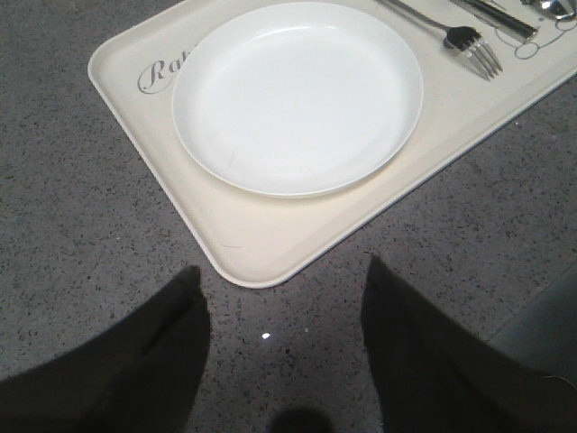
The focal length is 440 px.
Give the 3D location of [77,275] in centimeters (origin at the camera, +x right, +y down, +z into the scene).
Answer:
(-13.8, 5.2, 29.1)

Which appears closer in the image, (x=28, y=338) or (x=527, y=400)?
(x=527, y=400)

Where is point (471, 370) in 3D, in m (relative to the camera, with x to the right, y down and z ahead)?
(0.029, 0.028, 0.072)

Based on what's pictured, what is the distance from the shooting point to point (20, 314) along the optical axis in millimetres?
281

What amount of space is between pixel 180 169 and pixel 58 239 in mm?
95

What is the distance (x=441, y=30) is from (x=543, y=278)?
21.3 centimetres

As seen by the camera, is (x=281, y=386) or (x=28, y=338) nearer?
(x=281, y=386)

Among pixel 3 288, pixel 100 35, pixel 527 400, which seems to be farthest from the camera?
pixel 100 35

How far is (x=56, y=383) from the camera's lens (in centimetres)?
6.6

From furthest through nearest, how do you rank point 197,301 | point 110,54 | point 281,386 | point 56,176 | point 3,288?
1. point 110,54
2. point 56,176
3. point 3,288
4. point 281,386
5. point 197,301

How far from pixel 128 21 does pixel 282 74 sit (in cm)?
16.7

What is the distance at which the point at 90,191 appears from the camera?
1.057 ft

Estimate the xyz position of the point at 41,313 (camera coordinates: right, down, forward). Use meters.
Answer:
(-0.155, 0.073, 0.280)

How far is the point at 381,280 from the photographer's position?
109 mm

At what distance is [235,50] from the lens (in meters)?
0.37

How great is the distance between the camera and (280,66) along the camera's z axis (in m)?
0.36

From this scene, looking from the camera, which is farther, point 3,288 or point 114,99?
point 114,99

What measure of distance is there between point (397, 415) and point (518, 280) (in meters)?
0.20

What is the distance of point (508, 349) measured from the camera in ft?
0.79

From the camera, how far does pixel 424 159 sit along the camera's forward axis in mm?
305

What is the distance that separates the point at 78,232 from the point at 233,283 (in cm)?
11.8

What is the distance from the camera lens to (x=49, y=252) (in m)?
0.30

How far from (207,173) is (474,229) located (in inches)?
7.20
